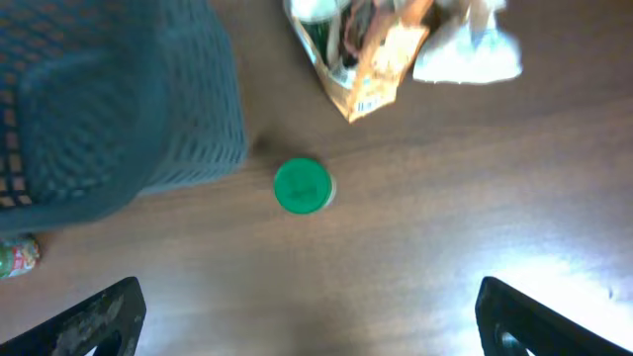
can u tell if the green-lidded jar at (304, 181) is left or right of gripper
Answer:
left
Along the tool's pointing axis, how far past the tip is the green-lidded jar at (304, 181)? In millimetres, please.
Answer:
roughly 264 mm
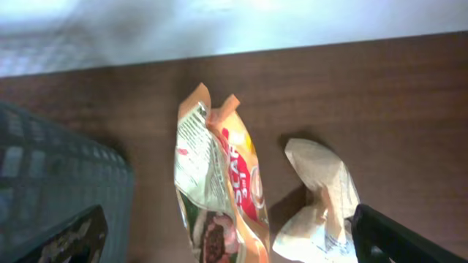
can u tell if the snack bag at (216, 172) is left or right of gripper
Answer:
left
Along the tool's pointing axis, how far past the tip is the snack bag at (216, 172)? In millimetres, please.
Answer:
roughly 133 mm
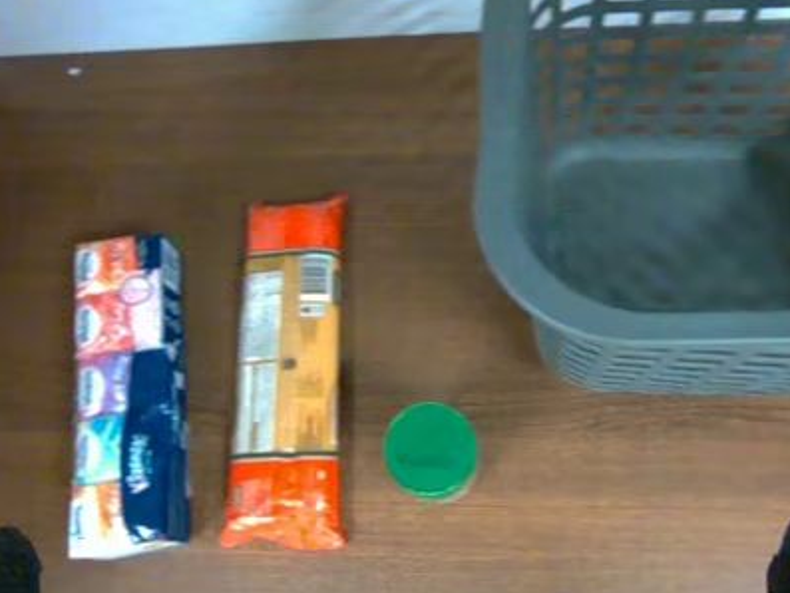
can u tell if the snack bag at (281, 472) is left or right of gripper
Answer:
left
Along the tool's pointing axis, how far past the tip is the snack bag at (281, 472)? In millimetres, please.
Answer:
roughly 338 mm
